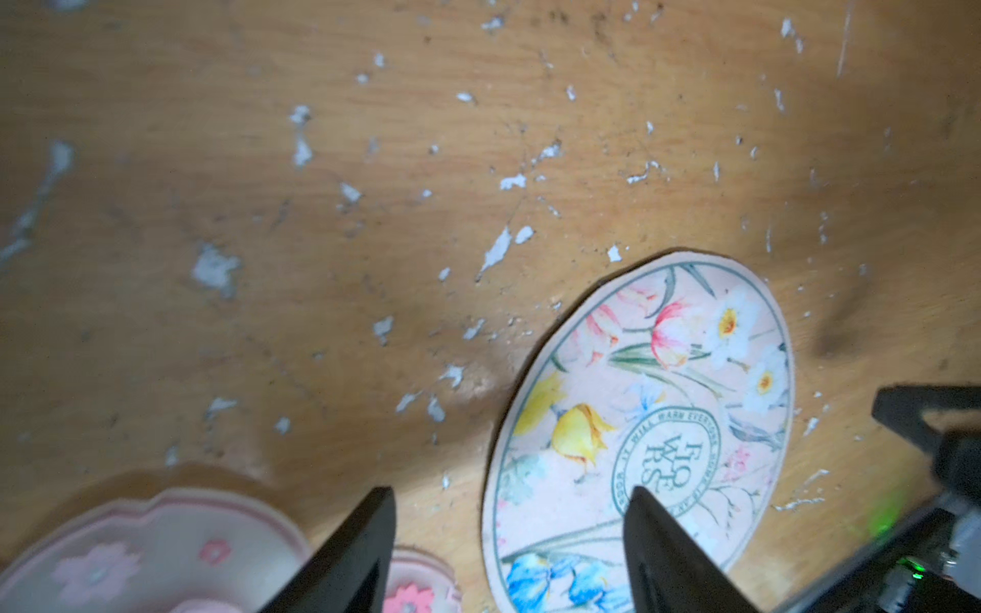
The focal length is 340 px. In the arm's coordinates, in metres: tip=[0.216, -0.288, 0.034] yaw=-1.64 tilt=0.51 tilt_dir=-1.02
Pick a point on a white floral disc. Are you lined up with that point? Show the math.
White floral disc: pixel (652, 404)
Spot straight below the gripper: (466, 453)
Offset right in the picture ≈ 0.082 m
Offset up in the picture ≈ 0.002 m
Picture right, in the arm's axes = (cos(yaw), sin(yaw)) = (cos(-1.64), sin(-1.64)) = (-0.069, -0.998)
Picture up, in the arm's axes = (-sin(yaw), cos(yaw)) = (0.998, -0.069)
Move = offset right * picture right + offset up * picture up = 0.082 * (-0.069, -0.998) + 0.002 * (0.998, -0.069) = (-0.004, -0.082) m
Target = tip + move = (0.216, -0.288) + (-0.004, -0.082) = (0.212, -0.370) m
Distance to move = sqrt((-0.004)^2 + (-0.082)^2) = 0.082 m
Lined up (within 0.02 m)? 0.082 >= 0.02, so no
